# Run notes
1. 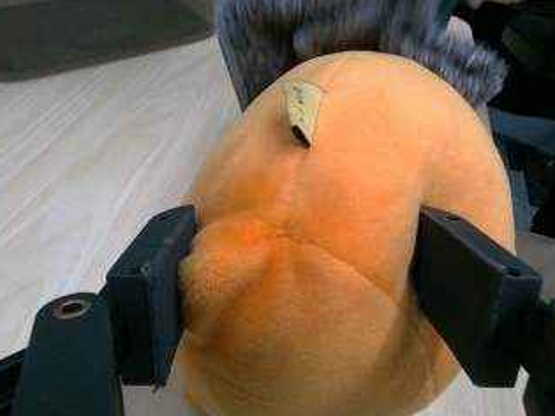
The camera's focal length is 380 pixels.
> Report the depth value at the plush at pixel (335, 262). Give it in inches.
3.0 inches
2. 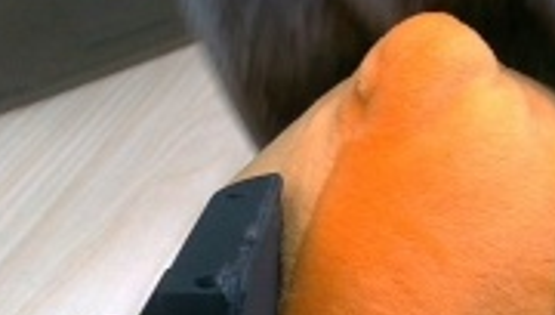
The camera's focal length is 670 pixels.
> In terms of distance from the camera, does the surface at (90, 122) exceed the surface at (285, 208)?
yes
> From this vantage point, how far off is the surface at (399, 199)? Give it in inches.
3.5 inches
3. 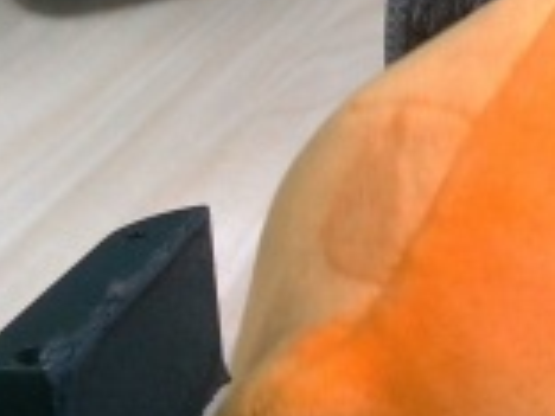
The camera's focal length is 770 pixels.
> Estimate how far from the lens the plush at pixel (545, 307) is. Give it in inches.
3.4 inches
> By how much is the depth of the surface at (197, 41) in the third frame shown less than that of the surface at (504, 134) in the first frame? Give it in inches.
43.8 inches
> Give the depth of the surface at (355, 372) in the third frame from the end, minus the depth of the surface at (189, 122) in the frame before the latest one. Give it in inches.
-9.3 inches
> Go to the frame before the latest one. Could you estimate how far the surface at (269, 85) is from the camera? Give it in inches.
5.5 inches
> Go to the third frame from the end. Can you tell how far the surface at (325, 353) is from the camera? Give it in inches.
3.1 inches
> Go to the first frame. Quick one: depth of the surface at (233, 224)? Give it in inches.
3.2 inches
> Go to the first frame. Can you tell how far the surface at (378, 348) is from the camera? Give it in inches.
3.2 inches
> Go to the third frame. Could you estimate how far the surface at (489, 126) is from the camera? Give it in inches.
3.5 inches
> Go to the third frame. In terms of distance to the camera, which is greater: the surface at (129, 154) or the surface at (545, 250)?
the surface at (129, 154)
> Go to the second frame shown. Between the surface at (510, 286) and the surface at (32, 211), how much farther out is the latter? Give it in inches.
8.0 inches
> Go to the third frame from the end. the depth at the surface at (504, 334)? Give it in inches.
2.6 inches
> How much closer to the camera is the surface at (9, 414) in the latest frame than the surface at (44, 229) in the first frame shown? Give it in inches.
4.7 inches
